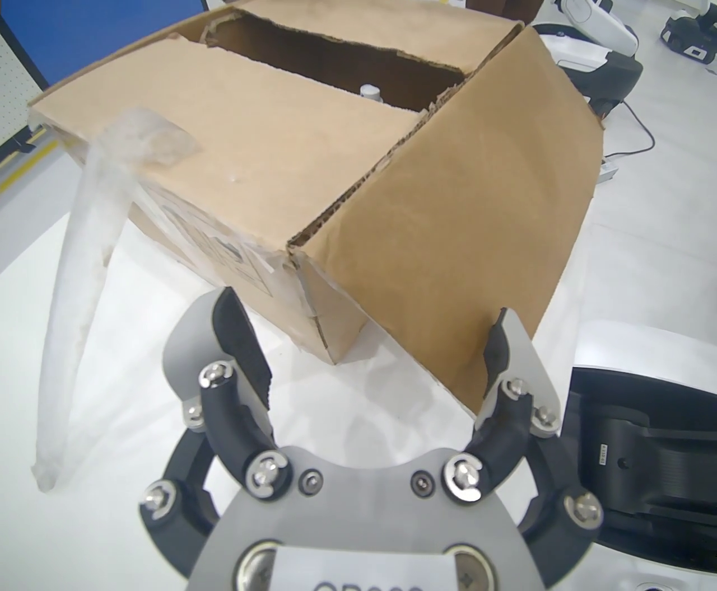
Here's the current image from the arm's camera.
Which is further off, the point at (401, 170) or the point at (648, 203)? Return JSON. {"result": "point at (648, 203)"}
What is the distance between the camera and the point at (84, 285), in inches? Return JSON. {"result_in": 5.2}
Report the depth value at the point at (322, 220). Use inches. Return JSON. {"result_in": 4.1}
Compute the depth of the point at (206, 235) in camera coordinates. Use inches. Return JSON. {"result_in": 5.1}
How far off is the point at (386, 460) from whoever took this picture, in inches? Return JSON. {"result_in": 7.6}
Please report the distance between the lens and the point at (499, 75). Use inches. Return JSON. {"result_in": 6.7}
